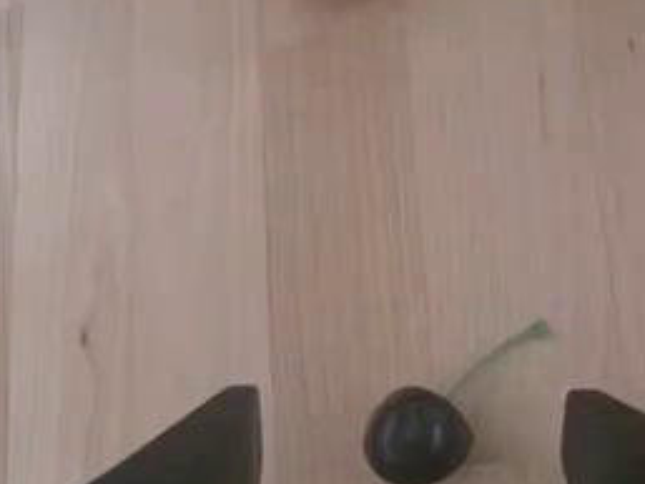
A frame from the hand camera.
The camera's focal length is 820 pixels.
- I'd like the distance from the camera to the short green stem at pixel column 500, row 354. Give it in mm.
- 206 mm
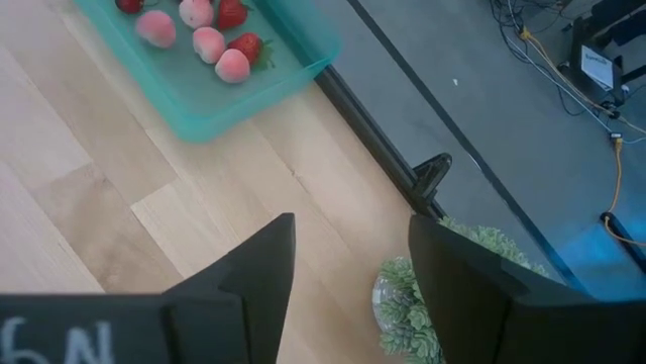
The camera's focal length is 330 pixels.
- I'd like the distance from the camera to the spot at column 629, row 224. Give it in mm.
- 2220 mm
